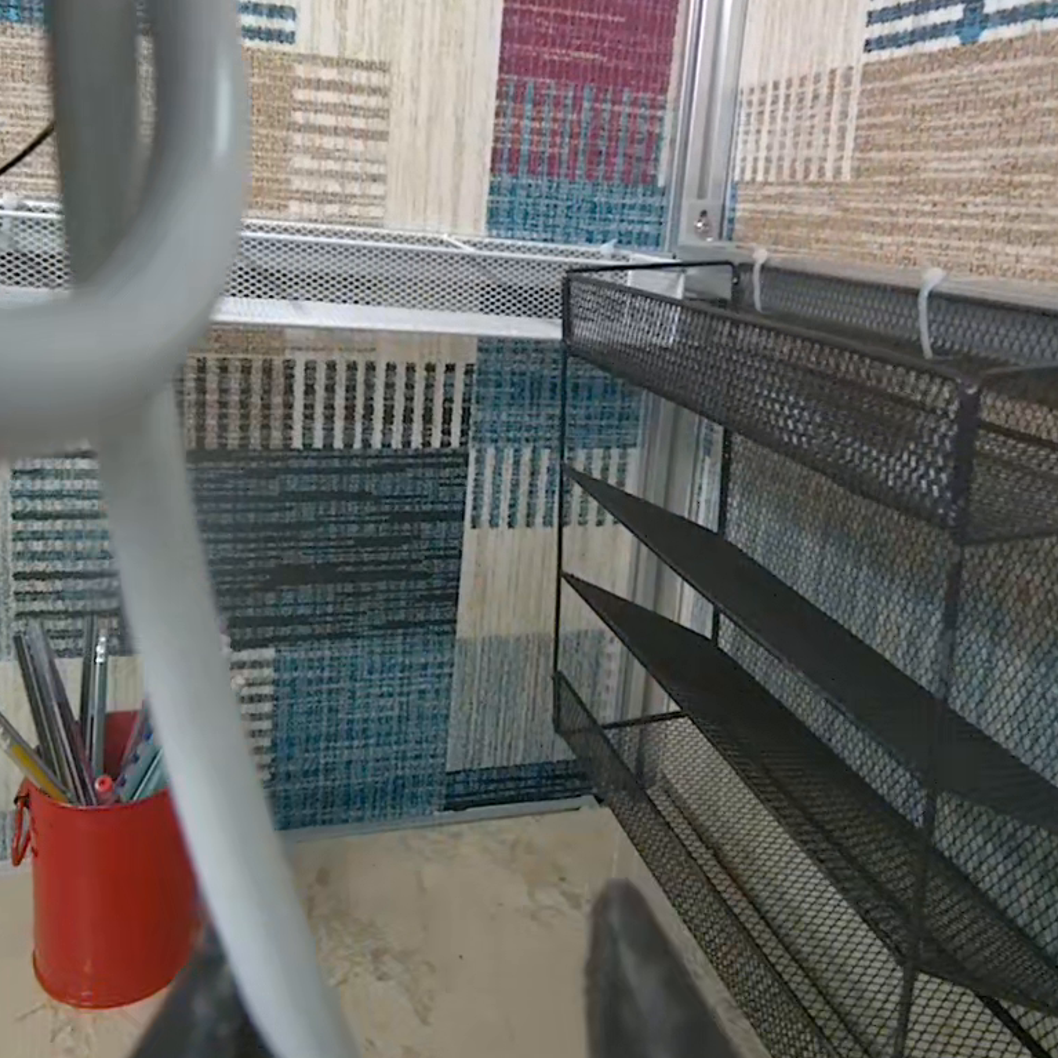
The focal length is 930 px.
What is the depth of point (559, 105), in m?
0.668
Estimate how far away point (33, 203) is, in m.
0.571
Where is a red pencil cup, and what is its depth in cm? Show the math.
Position in the image: (115, 916)
Endpoints: (90, 806), (129, 1002)
Size in pixels = √((129 − 90)² + (1002 − 806)²) = 200 px
True size ≈ 11.2 cm
Distance = focal length × true size / size in pixels = 930 × 11.2 / 200 = 52.1 cm
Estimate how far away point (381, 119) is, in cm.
63.8
